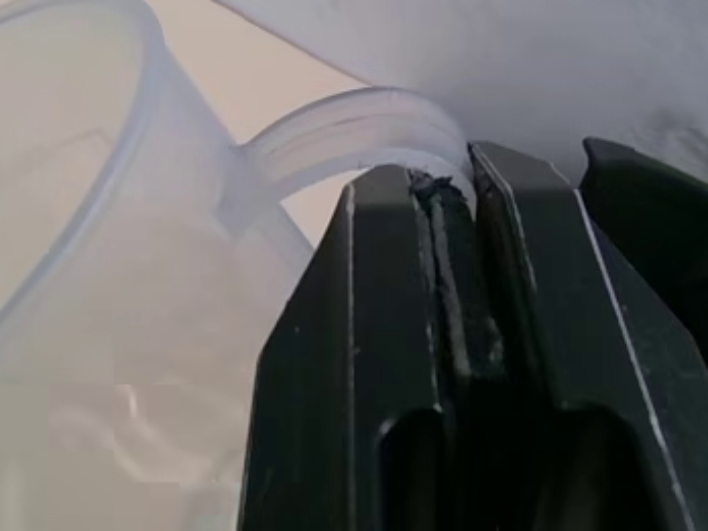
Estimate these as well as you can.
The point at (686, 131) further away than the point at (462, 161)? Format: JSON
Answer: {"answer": true}
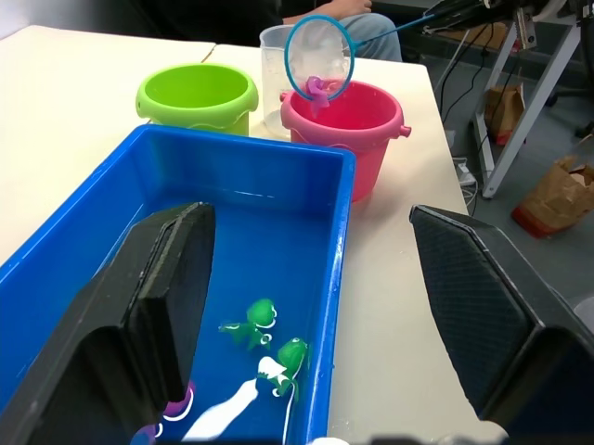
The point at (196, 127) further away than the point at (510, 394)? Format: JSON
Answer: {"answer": true}
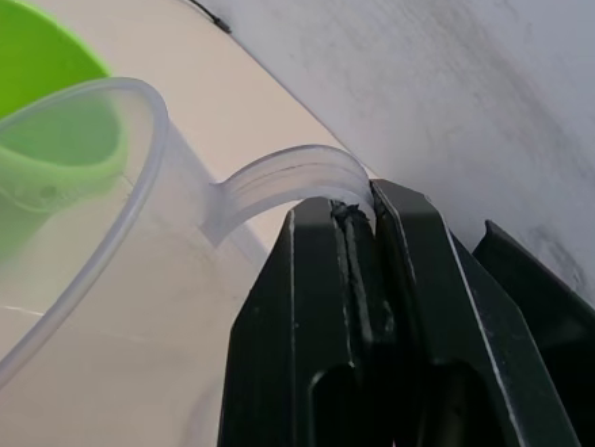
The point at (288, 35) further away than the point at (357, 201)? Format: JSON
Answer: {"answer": true}
